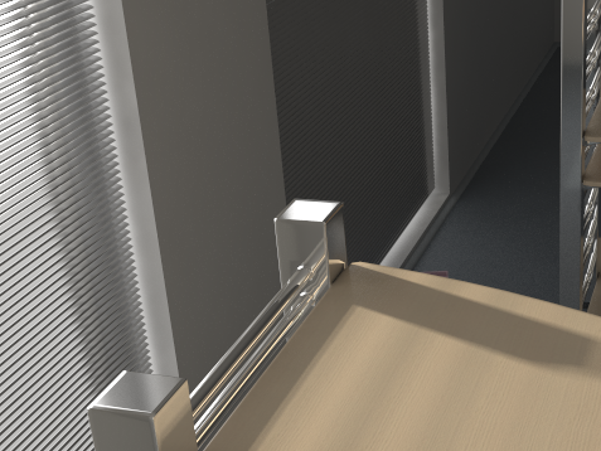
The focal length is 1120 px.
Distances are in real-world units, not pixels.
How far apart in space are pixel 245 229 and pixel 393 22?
1.78m

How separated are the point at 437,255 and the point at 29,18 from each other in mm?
2949

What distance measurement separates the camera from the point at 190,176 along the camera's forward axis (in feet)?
9.69

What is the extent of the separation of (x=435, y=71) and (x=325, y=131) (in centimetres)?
145

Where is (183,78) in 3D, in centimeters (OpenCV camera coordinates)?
(-30, -38, 288)

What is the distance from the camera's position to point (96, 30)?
8.65 feet

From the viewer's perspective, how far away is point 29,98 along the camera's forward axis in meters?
2.41

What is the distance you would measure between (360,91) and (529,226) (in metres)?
1.29

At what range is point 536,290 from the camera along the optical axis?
4619mm

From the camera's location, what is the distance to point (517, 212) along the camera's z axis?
5.40 metres

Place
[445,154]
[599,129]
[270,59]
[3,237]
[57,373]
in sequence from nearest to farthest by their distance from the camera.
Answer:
[3,237] < [57,373] < [270,59] < [599,129] < [445,154]

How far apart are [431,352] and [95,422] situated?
1.35 feet

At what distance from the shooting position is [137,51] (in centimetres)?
266

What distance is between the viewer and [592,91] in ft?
13.3

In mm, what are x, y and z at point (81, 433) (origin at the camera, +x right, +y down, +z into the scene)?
(-518, 494, 2661)

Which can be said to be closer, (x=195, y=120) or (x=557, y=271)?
(x=195, y=120)

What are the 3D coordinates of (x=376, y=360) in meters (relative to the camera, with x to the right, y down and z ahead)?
(0.09, 0.16, 1.29)

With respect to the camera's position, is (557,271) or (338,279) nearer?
(338,279)

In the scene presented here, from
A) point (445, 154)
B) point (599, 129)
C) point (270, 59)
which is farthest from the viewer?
point (445, 154)

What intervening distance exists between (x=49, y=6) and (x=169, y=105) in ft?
1.56

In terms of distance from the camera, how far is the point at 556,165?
19.5 ft

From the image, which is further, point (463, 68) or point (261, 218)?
point (463, 68)

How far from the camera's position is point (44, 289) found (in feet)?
8.13
